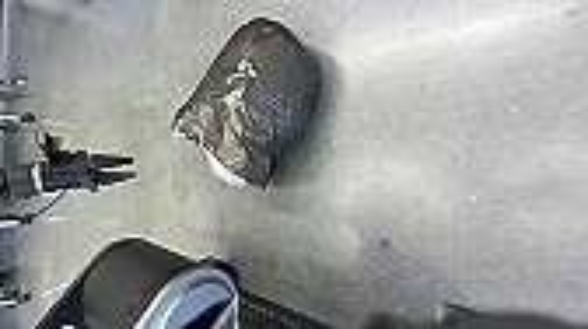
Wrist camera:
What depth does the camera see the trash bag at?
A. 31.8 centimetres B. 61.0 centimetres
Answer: B
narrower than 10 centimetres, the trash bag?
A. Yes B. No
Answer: B
